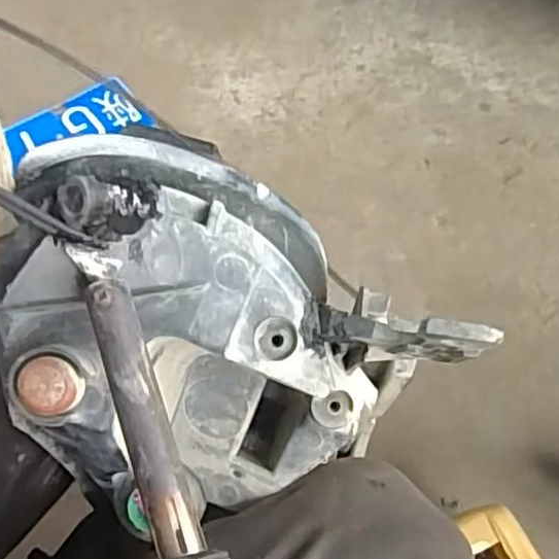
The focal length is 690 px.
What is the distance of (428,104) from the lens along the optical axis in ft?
3.644

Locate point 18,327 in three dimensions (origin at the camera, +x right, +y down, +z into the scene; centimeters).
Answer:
(-7.9, 1.6, 21.2)

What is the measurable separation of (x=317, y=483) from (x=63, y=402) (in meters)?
0.153

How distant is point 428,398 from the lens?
0.774 m

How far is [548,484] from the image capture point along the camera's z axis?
0.722m

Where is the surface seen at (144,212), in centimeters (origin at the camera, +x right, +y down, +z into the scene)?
(-3.7, -1.7, 20.0)

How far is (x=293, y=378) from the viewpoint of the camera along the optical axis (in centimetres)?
26.4

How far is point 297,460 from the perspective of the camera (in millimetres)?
313

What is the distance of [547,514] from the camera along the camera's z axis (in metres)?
0.701

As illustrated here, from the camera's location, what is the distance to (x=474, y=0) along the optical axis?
1.272 m

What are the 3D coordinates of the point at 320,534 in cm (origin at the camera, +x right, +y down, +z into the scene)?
(1.8, 11.3, 28.9)

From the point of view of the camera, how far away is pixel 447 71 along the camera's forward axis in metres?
1.153

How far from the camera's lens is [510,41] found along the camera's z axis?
119.5 centimetres
